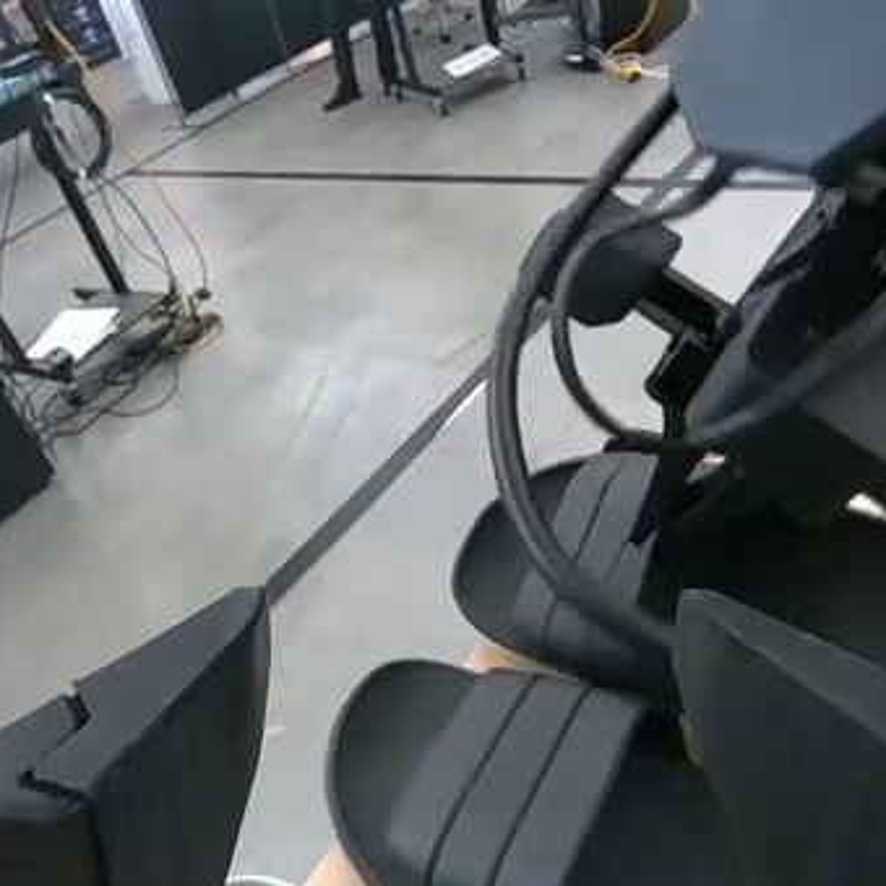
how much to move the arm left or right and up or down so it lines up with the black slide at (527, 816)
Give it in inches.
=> 1.4 in to the right; 6.4 in down
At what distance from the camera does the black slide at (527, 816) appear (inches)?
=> approximately 11.9 in
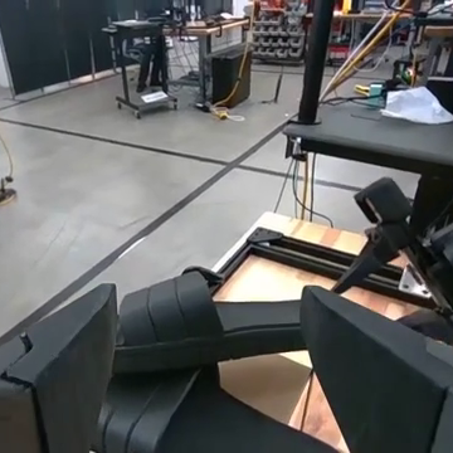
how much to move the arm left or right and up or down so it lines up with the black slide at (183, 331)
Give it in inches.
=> 0.1 in to the left; 5.9 in down
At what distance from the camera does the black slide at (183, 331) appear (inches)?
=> approximately 14.0 in
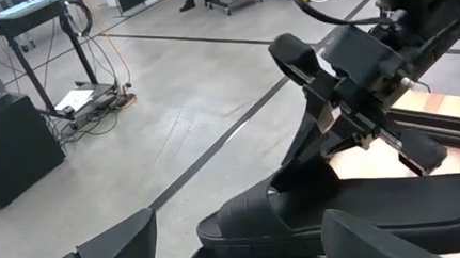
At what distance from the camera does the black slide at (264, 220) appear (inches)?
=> approximately 13.2 in
